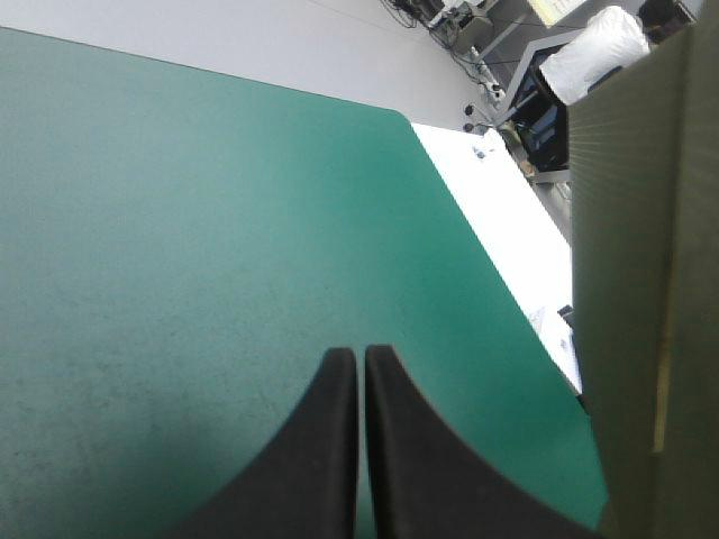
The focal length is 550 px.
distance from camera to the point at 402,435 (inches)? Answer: 3.2 in.
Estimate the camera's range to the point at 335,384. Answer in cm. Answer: 9.7 cm.
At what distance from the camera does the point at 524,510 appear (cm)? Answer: 6.2 cm.
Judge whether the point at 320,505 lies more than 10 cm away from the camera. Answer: No.
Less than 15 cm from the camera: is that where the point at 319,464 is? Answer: Yes.
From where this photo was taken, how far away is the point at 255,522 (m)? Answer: 0.061 m.
